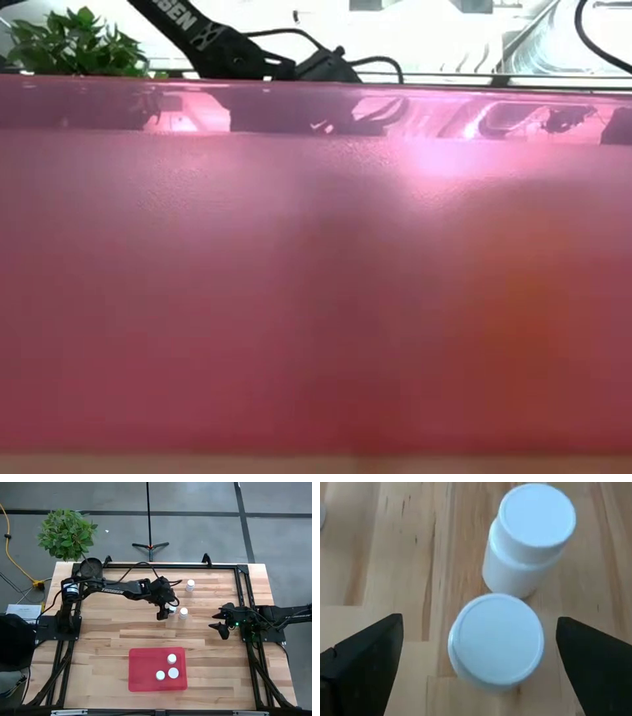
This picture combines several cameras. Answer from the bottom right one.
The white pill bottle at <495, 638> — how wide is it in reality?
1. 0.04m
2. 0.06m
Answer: 1. 0.04m
